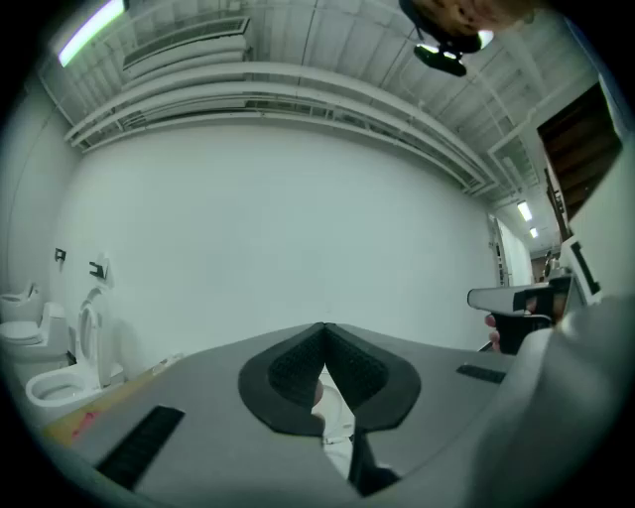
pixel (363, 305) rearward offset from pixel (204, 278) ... 16.9 cm.
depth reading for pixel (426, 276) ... 105.5 cm.
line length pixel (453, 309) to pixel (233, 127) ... 261.0 cm.
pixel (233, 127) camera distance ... 100.9 cm.
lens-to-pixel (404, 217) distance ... 114.9 cm.
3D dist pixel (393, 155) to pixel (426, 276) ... 130.0 cm.
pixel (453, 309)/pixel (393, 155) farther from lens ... Pixel (393, 155).
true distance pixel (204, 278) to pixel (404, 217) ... 149.2 cm.
